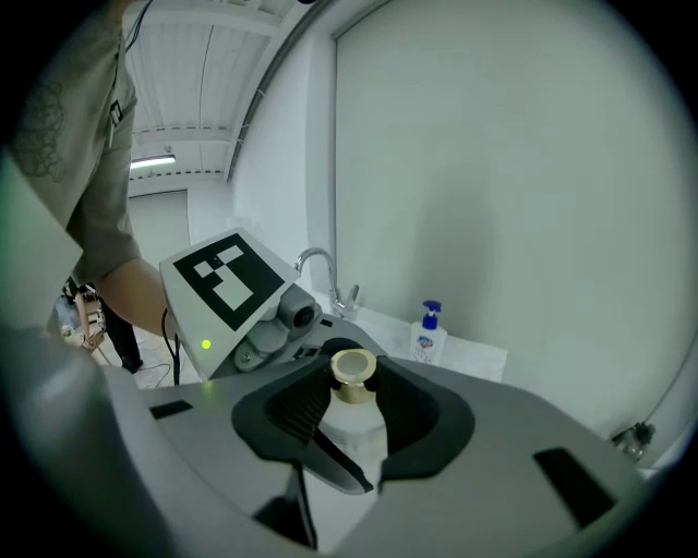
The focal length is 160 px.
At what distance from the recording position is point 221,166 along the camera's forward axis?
99.58 inches

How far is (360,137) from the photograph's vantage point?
1.903 ft

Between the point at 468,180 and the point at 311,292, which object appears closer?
the point at 468,180

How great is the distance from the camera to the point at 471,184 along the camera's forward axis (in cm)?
36.6

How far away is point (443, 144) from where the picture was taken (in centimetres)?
38.3

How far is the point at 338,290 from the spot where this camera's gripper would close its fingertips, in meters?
0.461

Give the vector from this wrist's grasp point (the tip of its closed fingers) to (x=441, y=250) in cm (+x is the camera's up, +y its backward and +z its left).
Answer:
(14.1, -37.0, -28.3)

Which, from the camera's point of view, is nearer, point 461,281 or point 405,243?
point 461,281

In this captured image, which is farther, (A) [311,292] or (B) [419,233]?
(A) [311,292]

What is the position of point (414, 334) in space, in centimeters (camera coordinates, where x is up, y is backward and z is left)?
(-12.0, -33.2, -13.3)

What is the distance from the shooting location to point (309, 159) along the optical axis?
2.093ft

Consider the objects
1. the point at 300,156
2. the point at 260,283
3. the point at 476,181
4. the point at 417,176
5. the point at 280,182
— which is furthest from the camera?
the point at 280,182

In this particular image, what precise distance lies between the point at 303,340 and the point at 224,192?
446.7 centimetres

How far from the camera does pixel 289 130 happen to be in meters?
0.690

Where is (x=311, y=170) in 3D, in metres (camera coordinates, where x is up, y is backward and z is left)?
(0.487, -0.657, 0.188)

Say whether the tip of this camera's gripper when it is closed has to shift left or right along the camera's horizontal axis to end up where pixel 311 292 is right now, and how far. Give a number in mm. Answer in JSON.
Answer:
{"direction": "left", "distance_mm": 188}

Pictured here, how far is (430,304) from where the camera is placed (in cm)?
30.6

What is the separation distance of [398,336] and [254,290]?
42.5 centimetres

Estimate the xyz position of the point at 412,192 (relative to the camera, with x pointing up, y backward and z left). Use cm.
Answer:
(28.7, -49.6, -19.9)

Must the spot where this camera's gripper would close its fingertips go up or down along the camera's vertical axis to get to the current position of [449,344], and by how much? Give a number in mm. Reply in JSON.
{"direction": "down", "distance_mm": 115}

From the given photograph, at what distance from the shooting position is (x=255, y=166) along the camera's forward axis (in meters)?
1.221

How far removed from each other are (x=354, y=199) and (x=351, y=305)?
1.489 ft

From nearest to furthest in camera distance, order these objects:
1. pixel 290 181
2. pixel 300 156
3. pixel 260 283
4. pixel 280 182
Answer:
pixel 260 283 < pixel 300 156 < pixel 290 181 < pixel 280 182

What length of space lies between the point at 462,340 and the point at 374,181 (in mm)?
615

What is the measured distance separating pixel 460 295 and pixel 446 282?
0.060m

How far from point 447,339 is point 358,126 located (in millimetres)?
870

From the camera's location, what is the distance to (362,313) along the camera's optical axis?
55.5 centimetres
